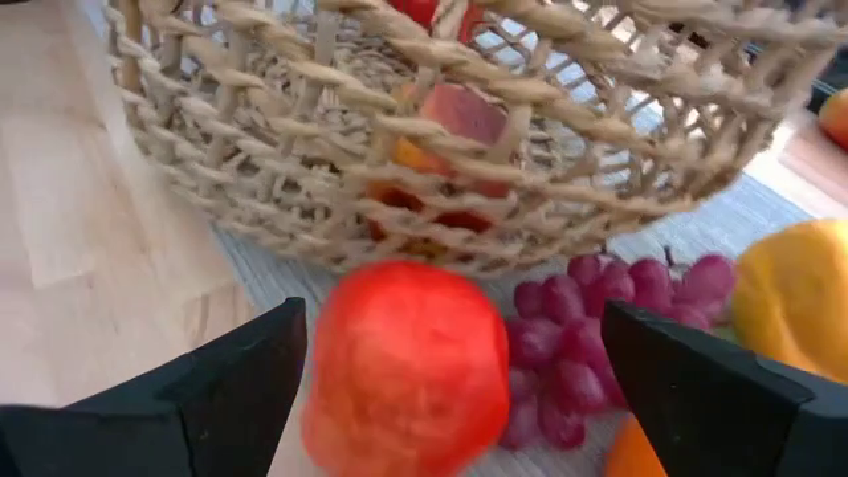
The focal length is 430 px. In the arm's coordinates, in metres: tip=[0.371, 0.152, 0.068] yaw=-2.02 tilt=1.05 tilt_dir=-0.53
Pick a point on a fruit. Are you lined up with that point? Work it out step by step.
Fruit: at (407, 410)
Going straight down, the gripper lands at: (455, 333)
Gap right in the picture ≈ -0.012 m
Gap up in the picture ≈ -0.019 m
Picture right, in the arm's axes = (cos(yaw), sin(yaw)) = (cos(-2.02), sin(-2.02)) = (-0.434, -0.901)
Picture up, in the arm's axes = (-sin(yaw), cos(yaw)) = (0.901, -0.434)
Move = gap right × picture right + gap up × picture up = -0.012 × (-0.434, -0.901) + (-0.019) × (0.901, -0.434) = (-0.012, 0.019) m
Target = tip + move = (0.371, 0.152) + (-0.012, 0.019) = (0.359, 0.171) m
Distance to move = √((-0.012)² + 0.019²) = 0.022 m
Lined up (within 0.02 m)? 0.022 ≥ 0.02, so no
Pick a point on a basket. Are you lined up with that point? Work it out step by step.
Basket: at (272, 118)
Going straight down, the gripper lands at: (455, 333)
Gap right in the picture ≈ -0.059 m
Gap up in the picture ≈ 0.060 m
Picture right, in the arm's axes = (cos(yaw), sin(yaw)) = (cos(-2.02), sin(-2.02)) = (-0.434, -0.901)
Picture up, in the arm's axes = (-sin(yaw), cos(yaw)) = (0.901, -0.434)
Move = gap right × picture right + gap up × picture up = -0.059 × (-0.434, -0.901) + 0.060 × (0.901, -0.434) = (0.080, 0.027) m
Target = tip + move = (0.371, 0.152) + (0.080, 0.027) = (0.451, 0.179) m
Distance to move = √(0.080² + 0.027²) = 0.084 m
Lined up (within 0.02 m)? 0.084 ≥ 0.02, so no
